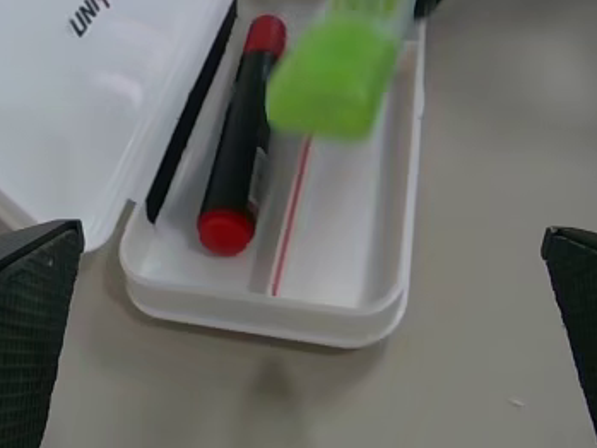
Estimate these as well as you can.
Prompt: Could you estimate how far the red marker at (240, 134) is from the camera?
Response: ~24.6 centimetres.

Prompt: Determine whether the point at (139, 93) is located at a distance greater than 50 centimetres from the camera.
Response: No.

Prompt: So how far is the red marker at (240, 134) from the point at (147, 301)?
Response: ~7.3 centimetres.

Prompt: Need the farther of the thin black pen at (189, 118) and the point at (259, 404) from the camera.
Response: The thin black pen at (189, 118).

